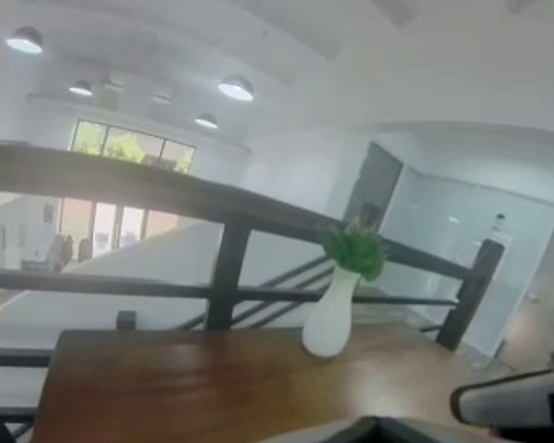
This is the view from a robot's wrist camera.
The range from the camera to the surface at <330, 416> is 12.3 in.
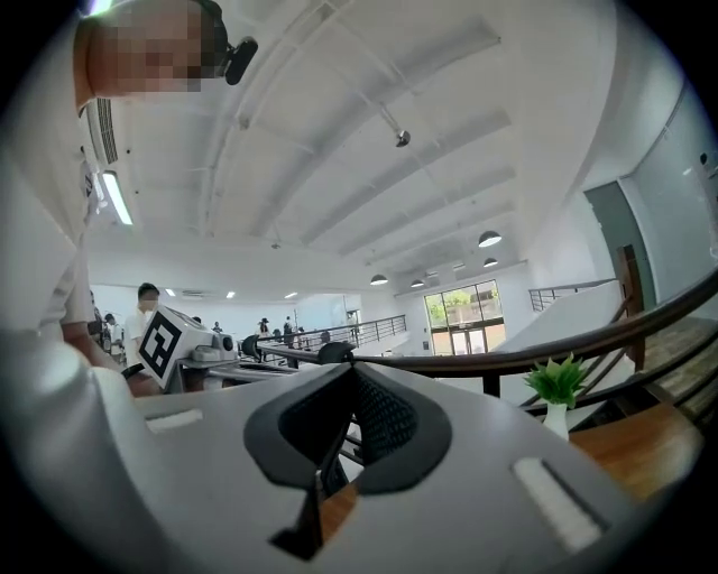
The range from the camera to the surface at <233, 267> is 176.0 in.
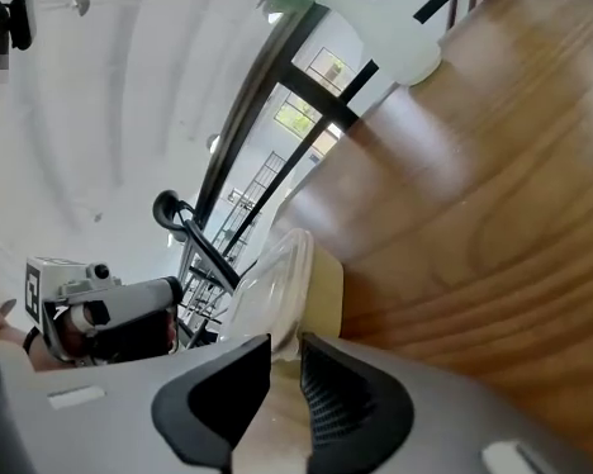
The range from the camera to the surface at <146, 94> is 106.6 in.
